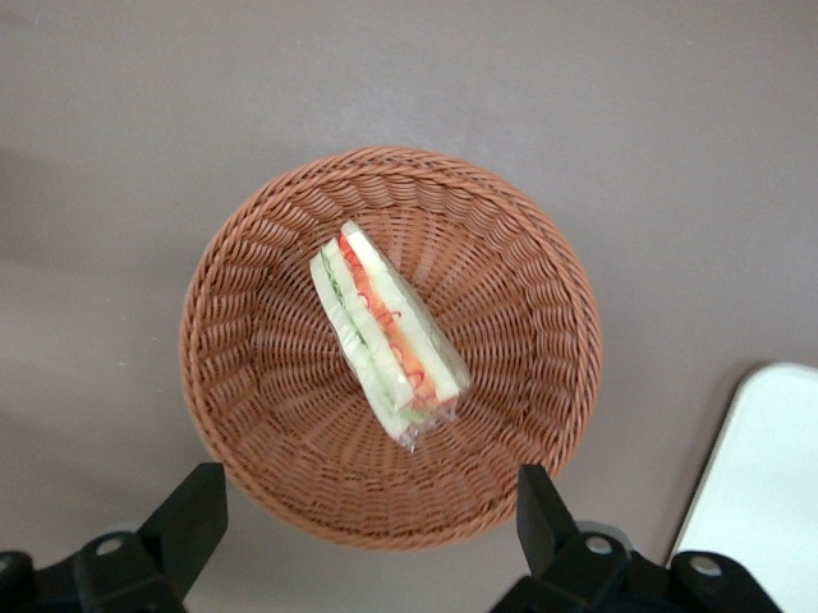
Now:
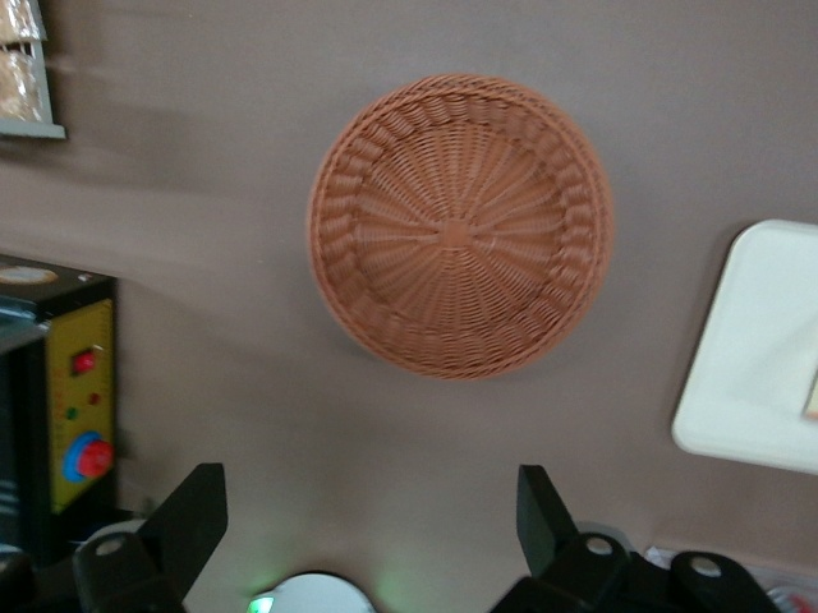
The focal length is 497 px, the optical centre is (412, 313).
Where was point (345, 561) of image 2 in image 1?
out of view
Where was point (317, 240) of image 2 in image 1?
[193, 355]
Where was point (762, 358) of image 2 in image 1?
[765, 526]
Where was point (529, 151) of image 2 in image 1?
[495, 254]
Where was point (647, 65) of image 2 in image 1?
[649, 160]
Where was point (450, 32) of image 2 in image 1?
[401, 89]
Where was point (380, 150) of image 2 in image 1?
[294, 234]
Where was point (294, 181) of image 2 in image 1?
[176, 262]
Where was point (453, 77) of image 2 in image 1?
[400, 152]
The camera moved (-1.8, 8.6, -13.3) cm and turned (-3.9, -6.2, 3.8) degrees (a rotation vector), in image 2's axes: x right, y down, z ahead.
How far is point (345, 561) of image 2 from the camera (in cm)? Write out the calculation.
Match in image 1: out of view, so can't triangulate
Depth: about 66.8 cm
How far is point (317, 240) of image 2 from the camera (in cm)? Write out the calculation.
Match in image 1: (193, 355)
Lens distortion: small
With the camera's turn undone = (193, 355) rotated by (3.9, 6.2, -3.8) degrees = (257, 332)
Disparity in y = 332 - 240 = 92 px
Pixels from centre = 332 - 313 = 19 px
Depth = (focal length * move down - pixels from centre * move ahead) / disparity = (497 * 8.6 - 19 * (-13.3)) / 92 = (4274.2 - (-252.7)) / 92 = 4526.9 / 92 = 49.2 cm
